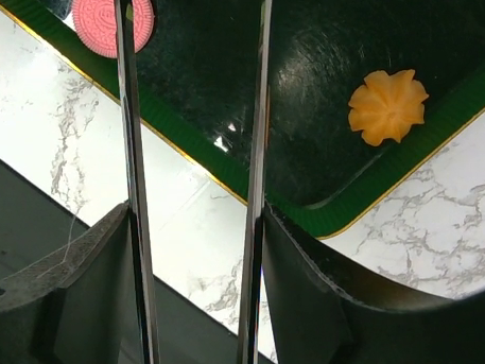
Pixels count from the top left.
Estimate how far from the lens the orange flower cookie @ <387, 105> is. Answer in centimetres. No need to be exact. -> 23
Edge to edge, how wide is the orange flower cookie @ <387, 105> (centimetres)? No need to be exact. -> 4
